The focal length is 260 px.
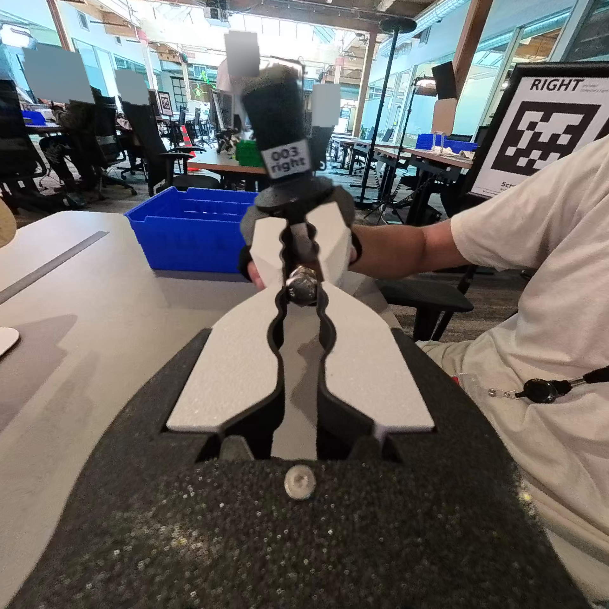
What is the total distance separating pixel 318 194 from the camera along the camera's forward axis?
0.213 m

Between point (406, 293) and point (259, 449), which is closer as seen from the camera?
point (259, 449)

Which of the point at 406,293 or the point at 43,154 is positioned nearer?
the point at 406,293

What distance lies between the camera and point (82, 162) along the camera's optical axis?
3.013 metres

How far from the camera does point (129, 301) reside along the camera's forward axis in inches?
15.33

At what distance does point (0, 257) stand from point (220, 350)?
652 mm

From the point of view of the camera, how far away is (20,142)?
2.116m

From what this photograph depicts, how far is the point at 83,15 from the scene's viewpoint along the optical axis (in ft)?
16.310

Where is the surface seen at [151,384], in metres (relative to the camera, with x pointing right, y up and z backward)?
(-0.044, -0.023, -0.073)

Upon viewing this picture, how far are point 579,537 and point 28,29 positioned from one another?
344.61 inches

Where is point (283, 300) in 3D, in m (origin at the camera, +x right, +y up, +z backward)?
(-0.010, 0.002, -0.122)

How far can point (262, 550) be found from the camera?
41mm

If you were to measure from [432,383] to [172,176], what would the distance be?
7.694ft

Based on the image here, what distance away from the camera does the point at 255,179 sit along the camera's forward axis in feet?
5.586

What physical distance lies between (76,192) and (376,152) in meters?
3.731

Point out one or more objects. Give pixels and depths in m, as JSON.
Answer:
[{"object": "grey table", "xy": [99, 313], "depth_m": 0.362}, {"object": "blue bin", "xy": [194, 237], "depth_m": 0.426}, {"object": "steel bolt", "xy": [300, 284], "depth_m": 0.128}, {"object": "framed marker board", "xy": [543, 138], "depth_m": 0.625}]

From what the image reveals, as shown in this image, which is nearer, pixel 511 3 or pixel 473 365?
pixel 473 365

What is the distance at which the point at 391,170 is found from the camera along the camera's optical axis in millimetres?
3162
